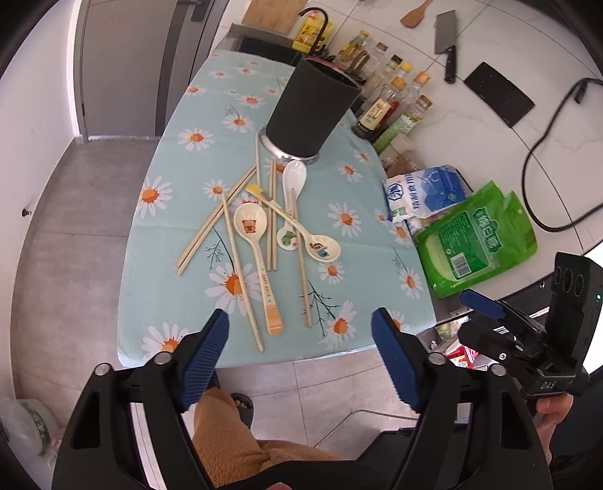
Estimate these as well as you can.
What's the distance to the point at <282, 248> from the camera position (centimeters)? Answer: 28.8
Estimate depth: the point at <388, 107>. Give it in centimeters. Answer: 46.5
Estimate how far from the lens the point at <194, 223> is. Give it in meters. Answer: 0.249
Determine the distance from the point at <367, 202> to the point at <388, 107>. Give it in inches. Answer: 11.1
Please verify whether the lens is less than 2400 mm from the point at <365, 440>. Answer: yes
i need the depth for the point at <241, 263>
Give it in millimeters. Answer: 255
